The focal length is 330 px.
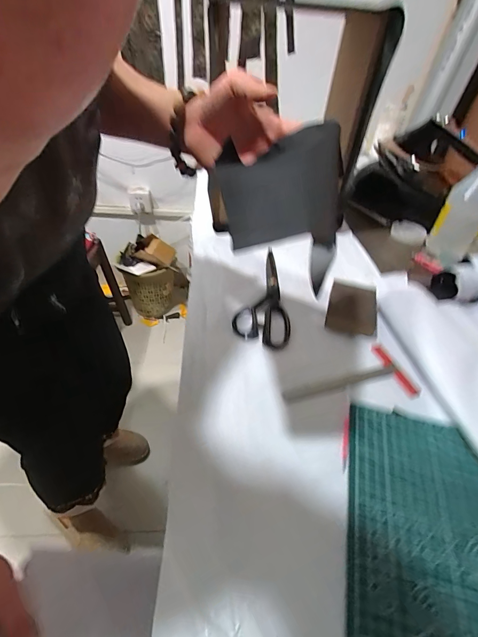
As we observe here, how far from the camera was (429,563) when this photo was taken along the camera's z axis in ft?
0.90

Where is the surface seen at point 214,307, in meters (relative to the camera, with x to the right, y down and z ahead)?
(-0.039, -0.017, 0.509)

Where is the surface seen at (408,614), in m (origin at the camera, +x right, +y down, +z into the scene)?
(0.129, 0.227, 0.249)

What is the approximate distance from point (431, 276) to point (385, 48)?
37.6 cm

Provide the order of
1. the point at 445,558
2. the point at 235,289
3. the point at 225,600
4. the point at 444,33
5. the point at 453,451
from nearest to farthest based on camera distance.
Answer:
1. the point at 225,600
2. the point at 445,558
3. the point at 453,451
4. the point at 235,289
5. the point at 444,33

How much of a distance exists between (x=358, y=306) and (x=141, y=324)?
1.13 metres

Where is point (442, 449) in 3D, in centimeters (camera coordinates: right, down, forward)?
(21.7, 14.1, 35.0)

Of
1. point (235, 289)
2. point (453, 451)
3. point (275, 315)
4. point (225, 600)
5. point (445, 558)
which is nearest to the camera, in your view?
point (225, 600)

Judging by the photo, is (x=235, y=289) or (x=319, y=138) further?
(x=235, y=289)

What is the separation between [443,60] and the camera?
105.2cm

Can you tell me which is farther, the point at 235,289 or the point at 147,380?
the point at 147,380

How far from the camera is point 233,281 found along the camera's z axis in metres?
0.56

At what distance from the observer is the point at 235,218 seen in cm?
24.5

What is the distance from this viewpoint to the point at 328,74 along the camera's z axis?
27.17 inches

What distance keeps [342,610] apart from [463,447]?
0.20 meters

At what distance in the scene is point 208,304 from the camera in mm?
514

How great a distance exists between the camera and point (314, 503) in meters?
0.31

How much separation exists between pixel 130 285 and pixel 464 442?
129.1 cm

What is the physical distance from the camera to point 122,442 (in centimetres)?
103.8

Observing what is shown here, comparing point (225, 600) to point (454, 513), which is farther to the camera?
point (454, 513)

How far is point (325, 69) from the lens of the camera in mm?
691

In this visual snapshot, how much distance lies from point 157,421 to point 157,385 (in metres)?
0.17

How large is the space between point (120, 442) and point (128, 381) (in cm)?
42.6
